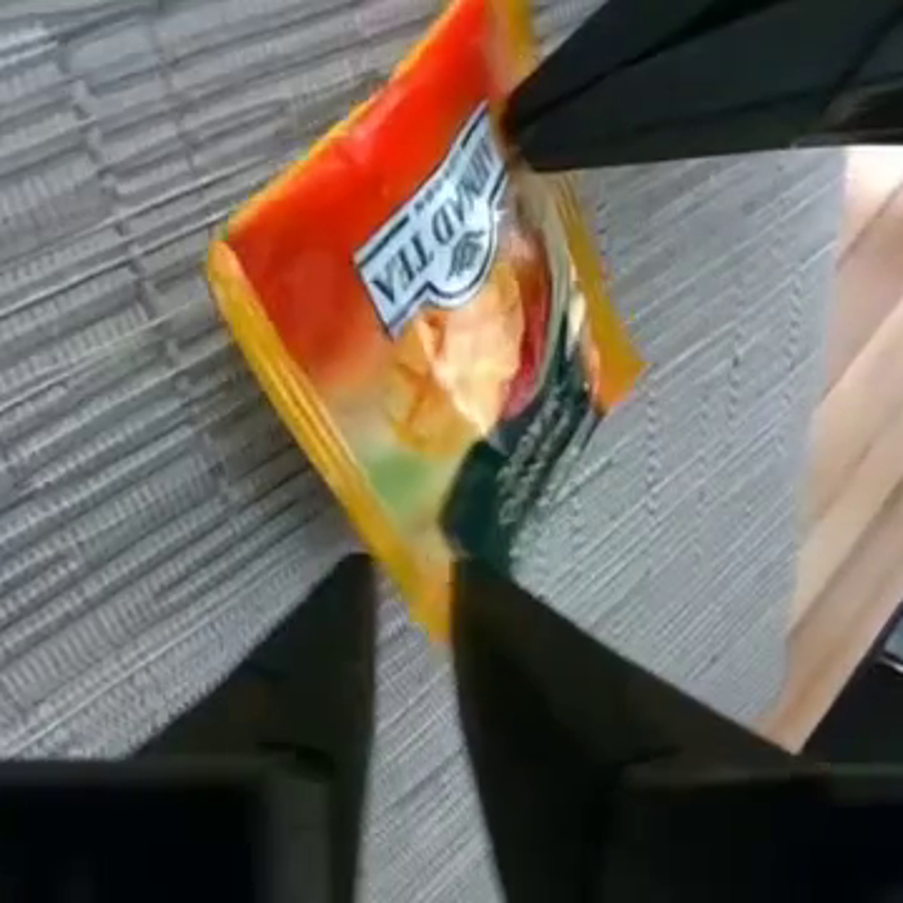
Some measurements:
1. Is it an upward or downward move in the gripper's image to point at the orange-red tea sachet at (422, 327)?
Up from the camera's view.
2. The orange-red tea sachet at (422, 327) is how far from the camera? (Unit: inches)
Somewhere near 4.2 inches.
